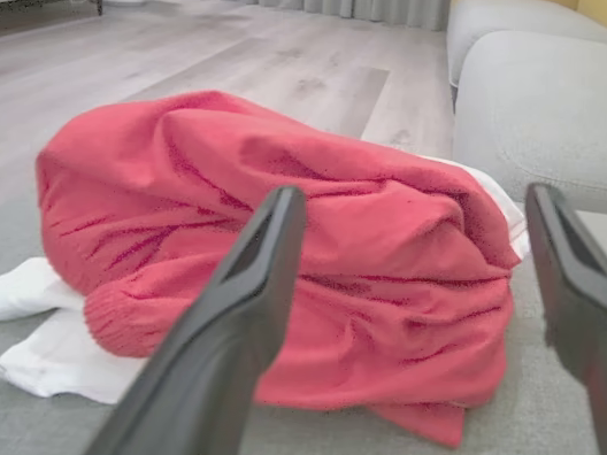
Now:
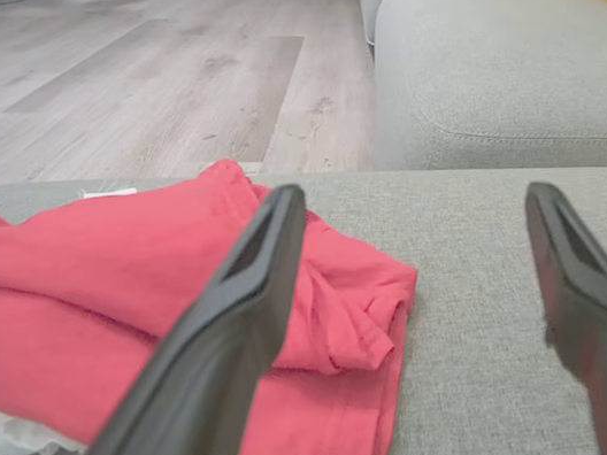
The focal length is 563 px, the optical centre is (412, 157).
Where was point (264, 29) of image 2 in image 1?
[354, 59]
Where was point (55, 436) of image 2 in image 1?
hidden
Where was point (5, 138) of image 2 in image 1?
hidden
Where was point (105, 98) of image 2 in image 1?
hidden
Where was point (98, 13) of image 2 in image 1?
[206, 25]
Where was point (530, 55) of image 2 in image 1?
out of view
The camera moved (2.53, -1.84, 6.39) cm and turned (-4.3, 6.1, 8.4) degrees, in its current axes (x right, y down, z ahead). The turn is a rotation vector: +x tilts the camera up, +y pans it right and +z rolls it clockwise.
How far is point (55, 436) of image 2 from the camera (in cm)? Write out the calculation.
Same point in image 1: hidden, so can't triangulate
Depth by eye ~ 17.6 cm
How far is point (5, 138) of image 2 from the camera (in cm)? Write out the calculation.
Same point in image 1: hidden, so can't triangulate
Depth by eye ~ 133.0 cm
